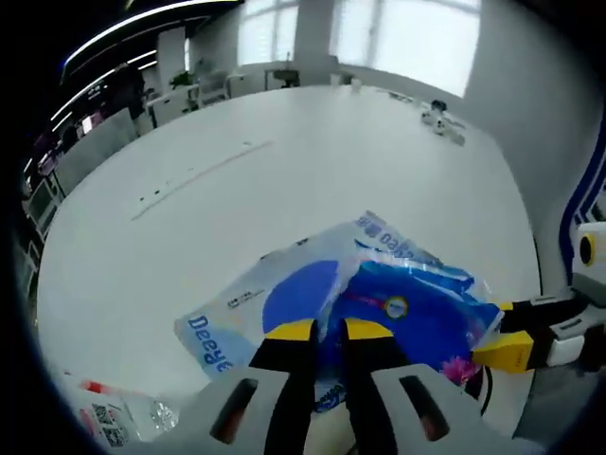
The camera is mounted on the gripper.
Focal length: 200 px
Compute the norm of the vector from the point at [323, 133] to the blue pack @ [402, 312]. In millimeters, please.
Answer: Roughly 401 mm.
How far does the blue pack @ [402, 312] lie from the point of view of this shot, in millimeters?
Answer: Roughly 121 mm.
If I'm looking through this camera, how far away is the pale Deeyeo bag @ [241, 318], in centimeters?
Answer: Roughly 13.6 cm.
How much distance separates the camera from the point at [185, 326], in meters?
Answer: Roughly 0.110 m.
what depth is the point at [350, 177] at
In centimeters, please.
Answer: Roughly 29.5 cm.
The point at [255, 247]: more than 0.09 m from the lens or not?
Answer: Yes.
